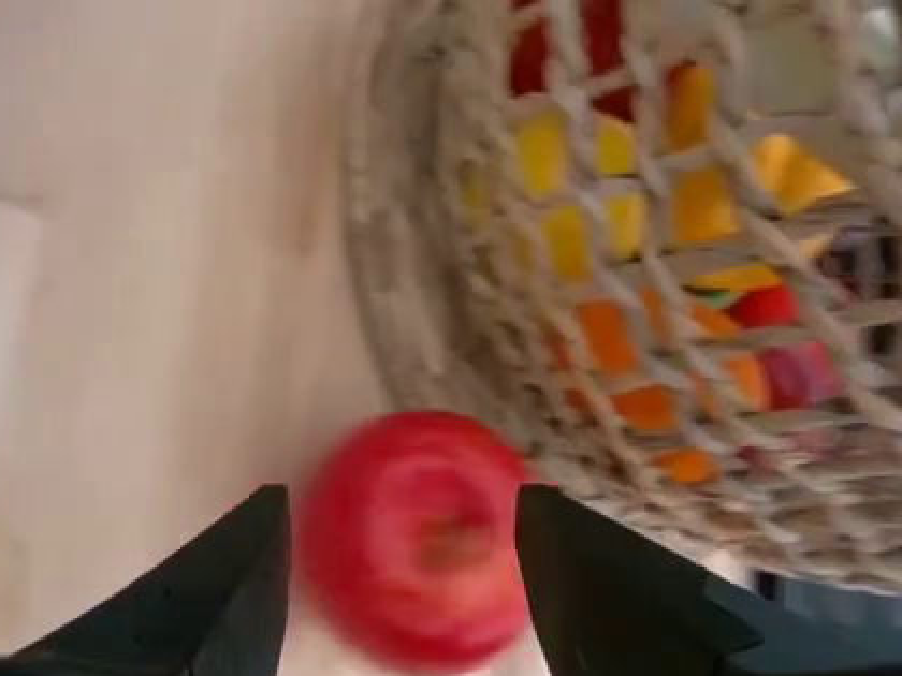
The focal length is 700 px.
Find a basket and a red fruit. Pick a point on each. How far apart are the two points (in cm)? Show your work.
Basket: at (890, 507), depth: about 18.4 cm
Red fruit: at (406, 565), depth: about 19.3 cm
Gap in the image plane: about 12.9 cm
Depth gap = 19.3 - 18.4 = 0.9 cm
Total distance = sqrt(gap in the image plane^2 + depth gap^2) = sqrt(12.9^2 + 0.9^2) = 12.9 cm
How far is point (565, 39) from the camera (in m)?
0.185
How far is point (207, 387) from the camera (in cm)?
22.7
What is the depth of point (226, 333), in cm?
23.4
